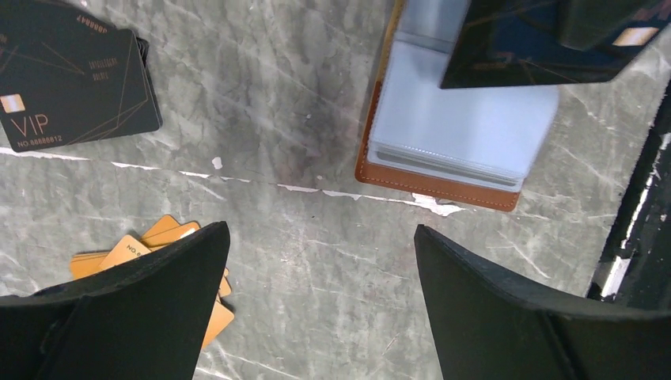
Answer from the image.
The distance between the lens and the spot at pixel (51, 157) is 7.8 in.
From where the picture was taken, the spot at pixel (597, 157) is about 8.2 in away.
In this image, the depth of the spot at pixel (651, 163) is roughly 8.3 in.
The range from the camera to the spot at pixel (380, 180) is 7.9 in.
The segment joining the spot at pixel (214, 121) and the spot at pixel (199, 57) has a length of 1.4 in.
The spot at pixel (214, 121) has a depth from the camera of 7.7 in.
A string stretched from the spot at pixel (380, 180) to the spot at pixel (651, 163) would measure 6.7 in.
